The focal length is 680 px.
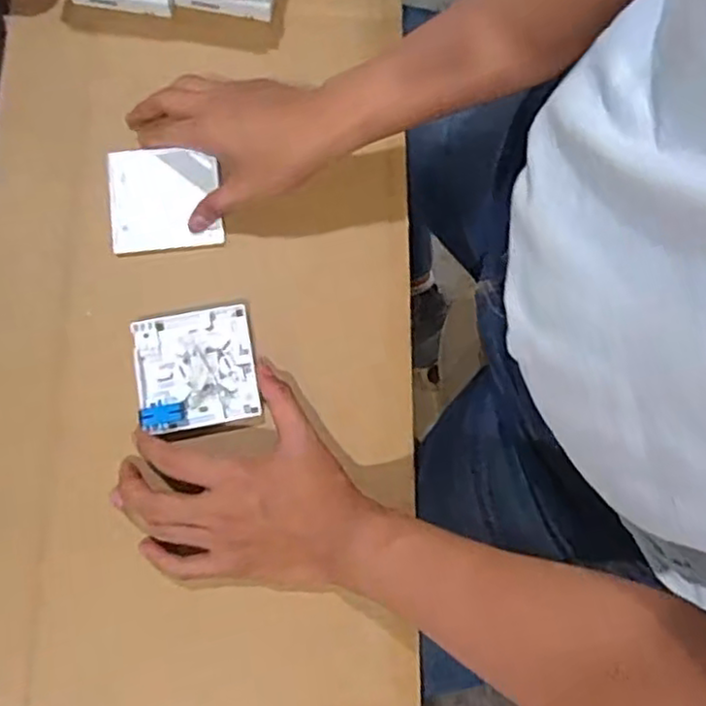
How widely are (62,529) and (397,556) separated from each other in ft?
0.837

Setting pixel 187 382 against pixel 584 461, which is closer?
pixel 584 461

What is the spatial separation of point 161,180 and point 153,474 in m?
0.236

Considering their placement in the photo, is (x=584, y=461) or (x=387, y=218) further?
(x=387, y=218)

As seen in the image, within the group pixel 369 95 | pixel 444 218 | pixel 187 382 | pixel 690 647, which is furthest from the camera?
pixel 444 218

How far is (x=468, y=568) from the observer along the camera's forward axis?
382mm

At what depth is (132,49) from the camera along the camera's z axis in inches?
22.28

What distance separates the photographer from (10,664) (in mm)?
491

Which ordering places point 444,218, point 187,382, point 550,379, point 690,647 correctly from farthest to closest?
1. point 444,218
2. point 187,382
3. point 550,379
4. point 690,647

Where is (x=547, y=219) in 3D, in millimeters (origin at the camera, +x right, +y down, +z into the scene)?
(109, -76, 374)

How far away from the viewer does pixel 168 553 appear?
1.600 feet

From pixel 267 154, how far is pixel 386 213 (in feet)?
0.402

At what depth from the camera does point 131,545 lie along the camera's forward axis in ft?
1.710

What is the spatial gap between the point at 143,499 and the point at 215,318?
14.1 centimetres

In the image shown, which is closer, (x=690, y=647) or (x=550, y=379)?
(x=690, y=647)

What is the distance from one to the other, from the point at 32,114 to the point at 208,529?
36.8 cm

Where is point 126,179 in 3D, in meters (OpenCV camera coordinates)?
(-0.187, -0.143, 0.546)

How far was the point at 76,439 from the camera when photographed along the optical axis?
0.519 metres

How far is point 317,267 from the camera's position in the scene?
1.816 ft

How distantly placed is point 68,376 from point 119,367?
0.124 ft

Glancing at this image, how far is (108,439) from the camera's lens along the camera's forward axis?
20.60 inches

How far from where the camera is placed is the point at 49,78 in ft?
1.821

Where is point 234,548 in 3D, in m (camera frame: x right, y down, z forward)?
(-0.081, 0.132, 0.477)
